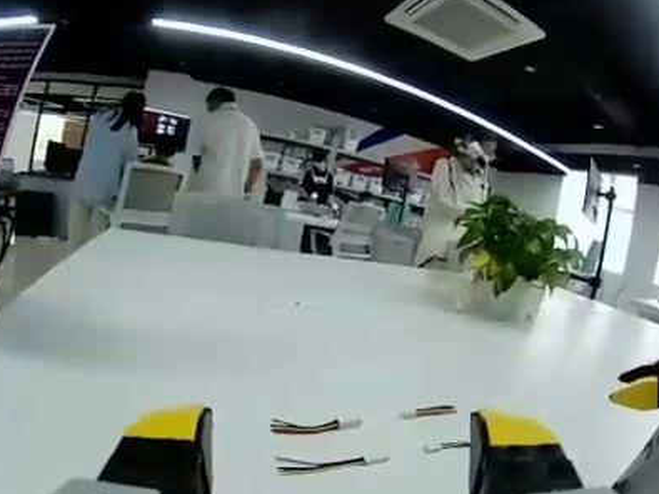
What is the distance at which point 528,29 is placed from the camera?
201.6 cm

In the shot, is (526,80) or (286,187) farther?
(286,187)

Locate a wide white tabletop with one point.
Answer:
(236, 336)

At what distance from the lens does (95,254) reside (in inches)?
28.02

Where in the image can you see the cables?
[317, 428]

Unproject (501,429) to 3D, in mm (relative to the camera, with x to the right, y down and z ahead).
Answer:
(51, 55, 87)

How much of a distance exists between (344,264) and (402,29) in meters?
2.528

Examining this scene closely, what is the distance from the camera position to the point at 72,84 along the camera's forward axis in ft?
14.259

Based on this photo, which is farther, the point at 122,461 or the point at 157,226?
the point at 157,226

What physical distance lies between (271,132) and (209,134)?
342.6 centimetres

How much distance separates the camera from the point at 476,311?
895 mm

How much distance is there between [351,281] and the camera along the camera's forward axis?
101.7cm

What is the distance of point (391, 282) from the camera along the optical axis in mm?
1107

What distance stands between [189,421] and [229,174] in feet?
8.302

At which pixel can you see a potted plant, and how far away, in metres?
(514,252), 0.811 metres

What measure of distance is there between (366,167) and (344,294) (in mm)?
5716

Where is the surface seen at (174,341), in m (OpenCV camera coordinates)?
(-0.207, 0.124, 0.423)

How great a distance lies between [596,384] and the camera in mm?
473

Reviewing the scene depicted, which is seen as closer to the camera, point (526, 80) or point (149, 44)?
point (526, 80)

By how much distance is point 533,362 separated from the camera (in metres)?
0.558
